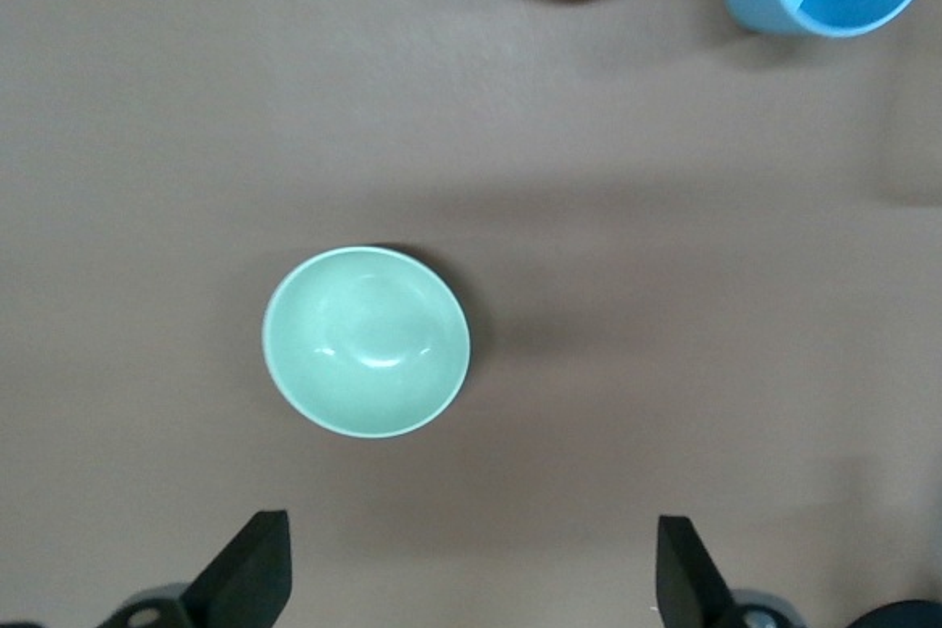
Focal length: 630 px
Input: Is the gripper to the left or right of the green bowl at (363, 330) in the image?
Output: right
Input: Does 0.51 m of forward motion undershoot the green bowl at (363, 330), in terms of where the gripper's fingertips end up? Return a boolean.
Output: false
